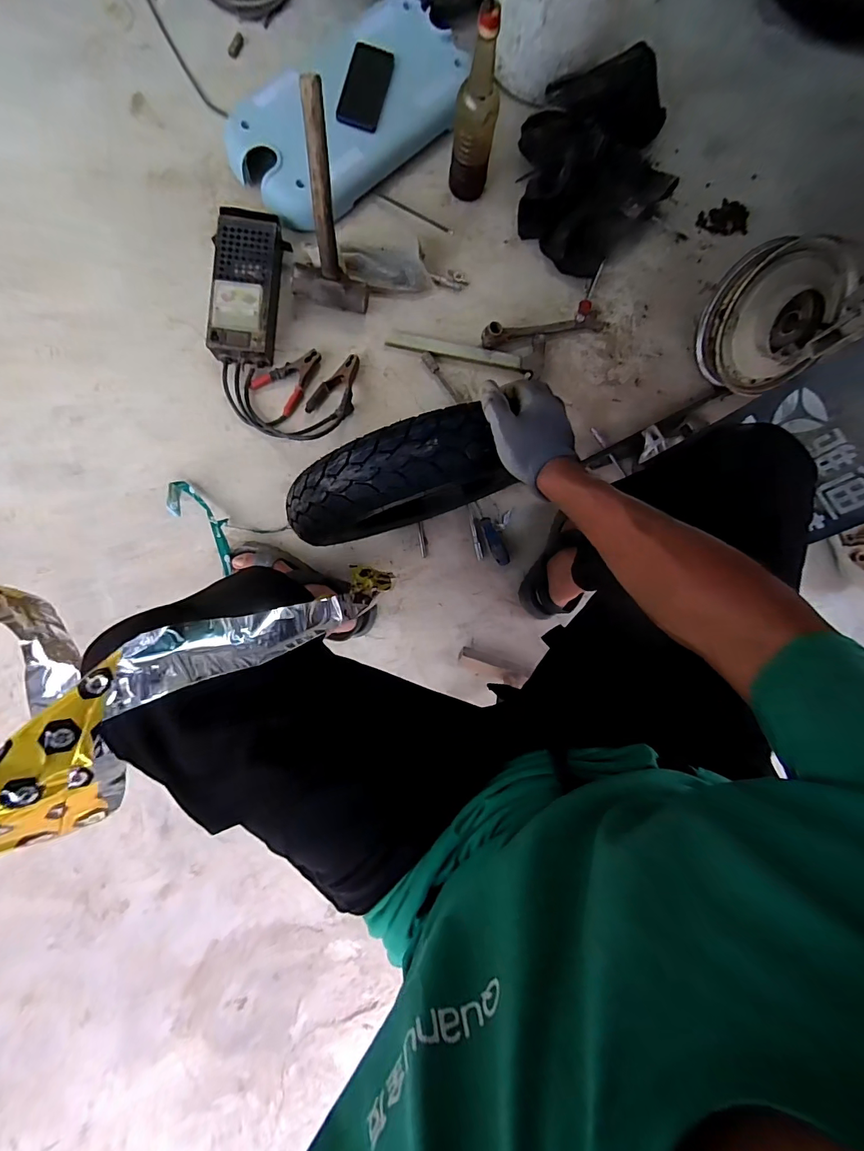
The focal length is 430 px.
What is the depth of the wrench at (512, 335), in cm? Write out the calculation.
Edge pixels: (480, 336), (602, 329)
True span parallel to the image plane: about 25.2 cm
Span in pixels = sqrt((602 - 480)^2 + (336 - 329)^2) = 122 px
Depth = focal length * true span / span in pixels = 430 * 25.2 / 122 = 88.8 cm
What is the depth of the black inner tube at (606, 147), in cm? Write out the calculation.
Edge pixels: (594, 66), (594, 277)
True span parallel to the image plane: about 44.2 cm
Span in pixels = 277 - 66 = 211 px
Depth = focal length * true span / span in pixels = 430 * 44.2 / 211 = 90.1 cm
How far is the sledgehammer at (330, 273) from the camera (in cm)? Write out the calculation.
Edge pixels: (320, 77), (320, 305)
True span parallel to the image plane: about 39.2 cm
Span in pixels = 305 - 77 = 228 px
Depth = focal length * true span / span in pixels = 430 * 39.2 / 228 = 73.9 cm
